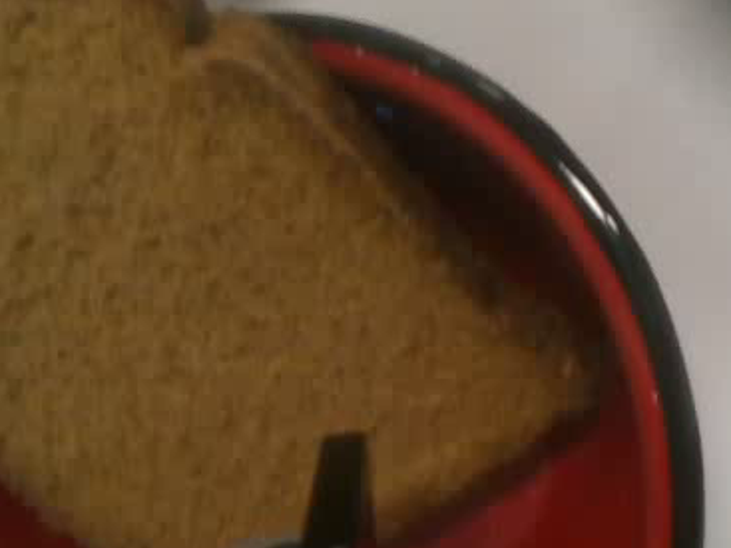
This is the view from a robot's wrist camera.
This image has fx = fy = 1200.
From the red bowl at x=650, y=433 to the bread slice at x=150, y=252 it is 9.0 centimetres.
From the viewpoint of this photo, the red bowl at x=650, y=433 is 17.6 centimetres away.
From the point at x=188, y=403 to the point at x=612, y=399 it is 7.7 centimetres.
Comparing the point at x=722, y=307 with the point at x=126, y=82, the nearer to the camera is the point at x=126, y=82.
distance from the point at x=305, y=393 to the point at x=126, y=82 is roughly 6.3 centimetres
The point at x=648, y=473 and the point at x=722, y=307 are 5.9 centimetres apart.
